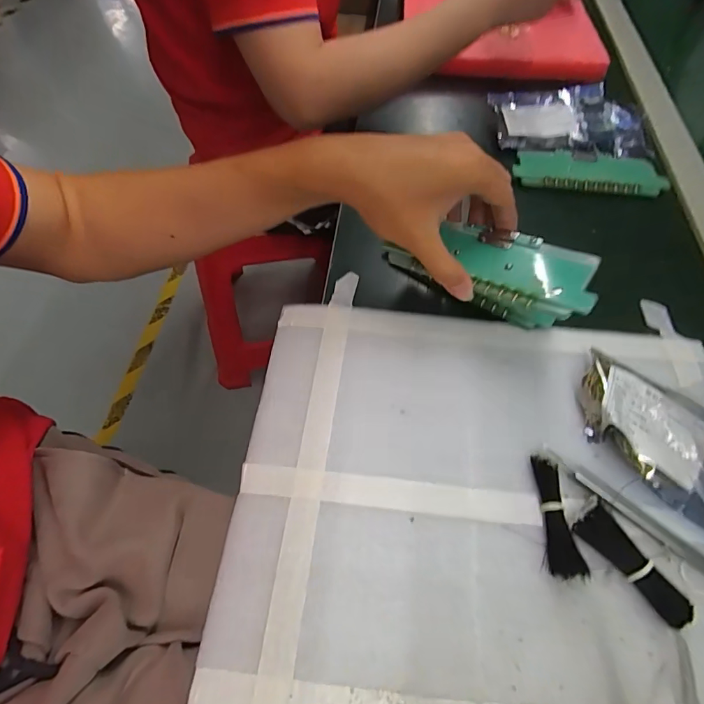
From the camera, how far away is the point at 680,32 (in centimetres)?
101.8

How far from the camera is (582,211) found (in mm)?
445

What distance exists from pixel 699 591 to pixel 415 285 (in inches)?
11.39

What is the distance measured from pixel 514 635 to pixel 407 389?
0.161 m

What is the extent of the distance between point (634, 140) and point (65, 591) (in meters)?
0.702

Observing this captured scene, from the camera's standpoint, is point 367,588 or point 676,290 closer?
point 367,588

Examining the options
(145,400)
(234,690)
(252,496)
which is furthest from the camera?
(145,400)

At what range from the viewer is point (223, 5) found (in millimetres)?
414

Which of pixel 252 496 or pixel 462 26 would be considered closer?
pixel 252 496

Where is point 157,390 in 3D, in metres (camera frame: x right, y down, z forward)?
(-0.532, 0.106, 1.175)

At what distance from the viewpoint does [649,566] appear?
244 millimetres

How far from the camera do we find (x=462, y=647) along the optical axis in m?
0.235

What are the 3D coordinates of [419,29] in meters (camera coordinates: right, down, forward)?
(0.068, -0.323, 0.431)

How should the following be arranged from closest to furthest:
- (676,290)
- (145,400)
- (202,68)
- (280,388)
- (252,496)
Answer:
1. (252,496)
2. (280,388)
3. (676,290)
4. (202,68)
5. (145,400)

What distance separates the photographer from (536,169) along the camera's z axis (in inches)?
17.89

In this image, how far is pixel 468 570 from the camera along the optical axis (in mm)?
254

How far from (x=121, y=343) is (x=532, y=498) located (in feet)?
3.871

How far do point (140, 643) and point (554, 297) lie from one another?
0.410 m

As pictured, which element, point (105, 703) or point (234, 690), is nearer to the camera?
point (234, 690)

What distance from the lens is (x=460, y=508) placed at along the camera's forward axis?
0.272 m

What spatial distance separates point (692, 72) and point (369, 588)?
4.800ft

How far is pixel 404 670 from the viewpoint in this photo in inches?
9.01

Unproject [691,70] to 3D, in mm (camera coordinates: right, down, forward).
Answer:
(869, -721, 1099)
